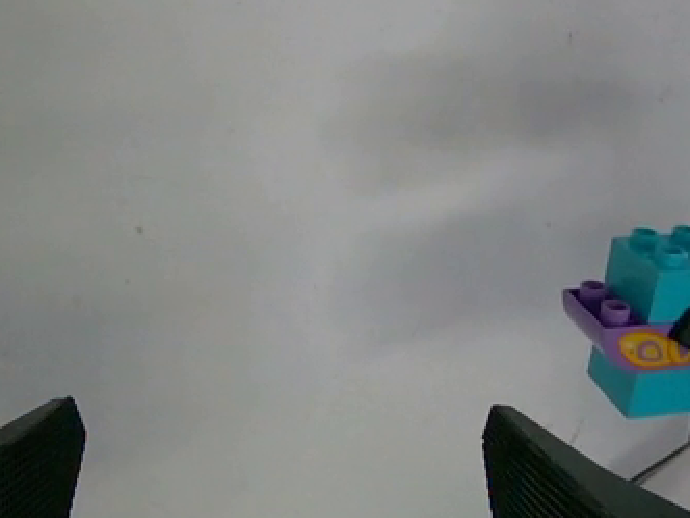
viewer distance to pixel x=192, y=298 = 370 mm
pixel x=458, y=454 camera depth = 534 mm
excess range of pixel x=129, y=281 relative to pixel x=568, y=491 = 247 mm
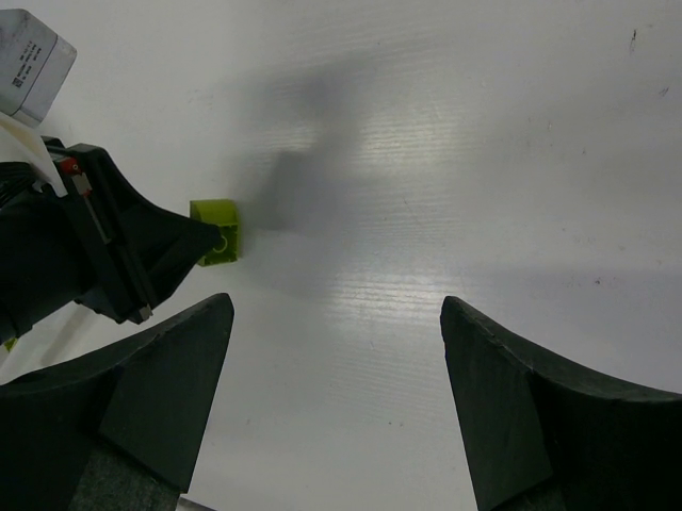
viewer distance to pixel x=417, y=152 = 259 mm
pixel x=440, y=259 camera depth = 265 mm
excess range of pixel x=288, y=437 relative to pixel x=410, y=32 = 103 mm
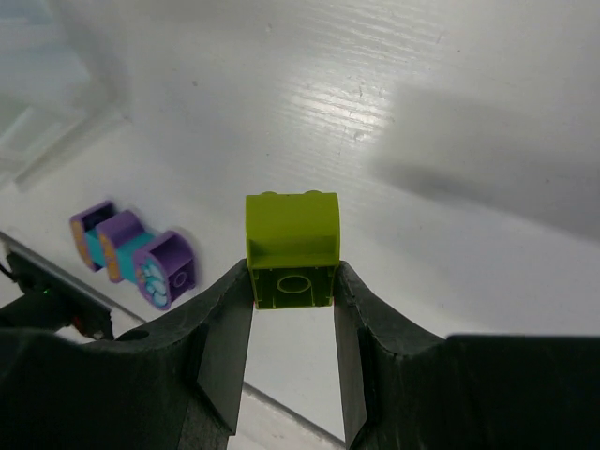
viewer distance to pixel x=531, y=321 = 191 mm
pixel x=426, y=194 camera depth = 186 mm
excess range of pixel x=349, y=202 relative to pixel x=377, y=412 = 147 mm
